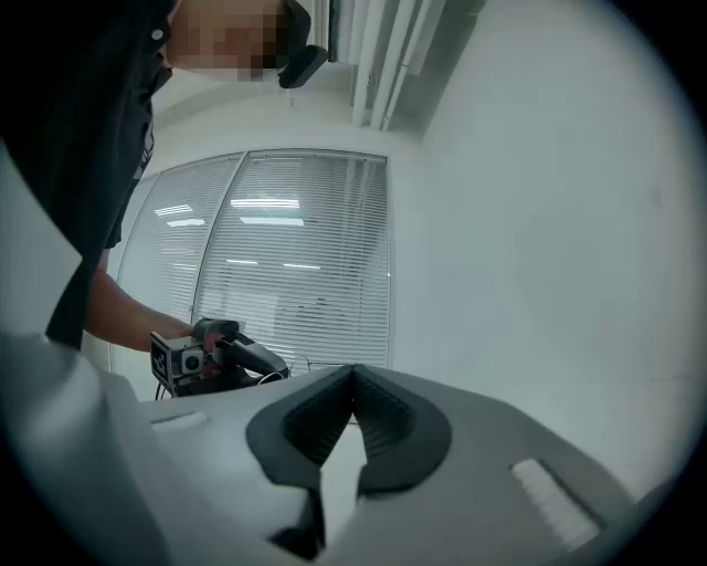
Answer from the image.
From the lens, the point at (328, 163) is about 0.92 metres away.
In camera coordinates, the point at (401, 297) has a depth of 0.75 metres.
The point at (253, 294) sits 0.70 metres from the camera.
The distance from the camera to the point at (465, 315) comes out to 0.53 metres.
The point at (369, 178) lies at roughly 0.91 metres from the camera.
